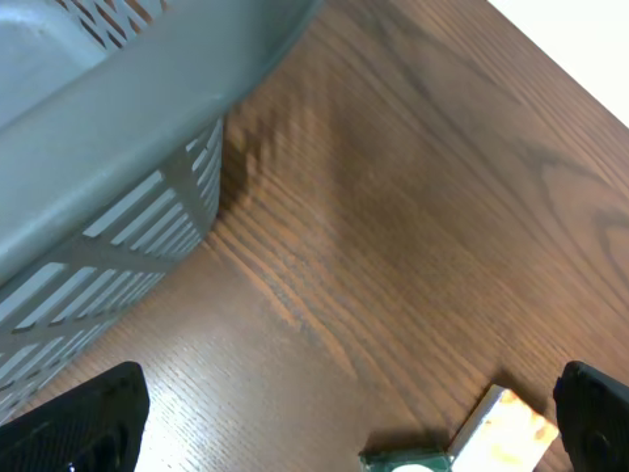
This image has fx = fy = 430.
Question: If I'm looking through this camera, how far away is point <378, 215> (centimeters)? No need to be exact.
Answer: 35 centimeters, roughly.

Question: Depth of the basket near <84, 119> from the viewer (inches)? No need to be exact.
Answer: I'd estimate 3 inches.

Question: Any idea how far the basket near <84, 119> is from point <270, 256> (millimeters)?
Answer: Close to 256 millimeters.

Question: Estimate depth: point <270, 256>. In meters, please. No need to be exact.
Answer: That's 0.34 meters.

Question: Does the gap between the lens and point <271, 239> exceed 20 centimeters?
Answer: yes

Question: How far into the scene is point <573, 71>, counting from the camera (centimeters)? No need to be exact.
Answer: Estimated at 39 centimeters.

